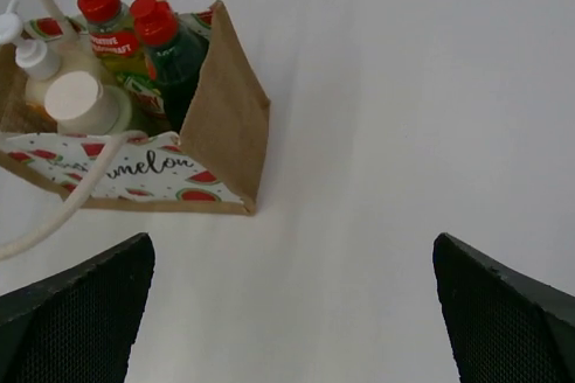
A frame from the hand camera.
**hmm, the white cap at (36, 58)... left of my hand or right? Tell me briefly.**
Looks like left.

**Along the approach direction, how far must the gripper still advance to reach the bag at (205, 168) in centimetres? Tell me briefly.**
Around 18.2 centimeters to go.

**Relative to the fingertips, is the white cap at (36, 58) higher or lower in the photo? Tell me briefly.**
In the photo, the white cap at (36, 58) appears higher than the fingertips.

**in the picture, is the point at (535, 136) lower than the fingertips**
No.

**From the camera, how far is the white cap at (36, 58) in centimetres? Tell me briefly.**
39.8 centimeters.

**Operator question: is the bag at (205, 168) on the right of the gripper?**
No

